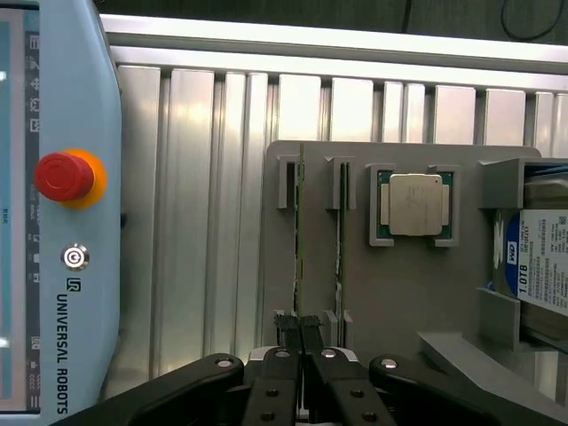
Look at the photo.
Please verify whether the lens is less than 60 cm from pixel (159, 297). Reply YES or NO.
YES
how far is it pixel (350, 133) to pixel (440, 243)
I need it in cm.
10.4 cm
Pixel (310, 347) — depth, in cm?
11.7 cm
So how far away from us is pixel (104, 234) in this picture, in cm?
22.2 cm
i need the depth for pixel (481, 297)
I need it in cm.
26.0 cm
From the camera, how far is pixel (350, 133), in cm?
26.2 cm
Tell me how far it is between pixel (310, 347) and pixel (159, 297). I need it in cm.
17.6 cm
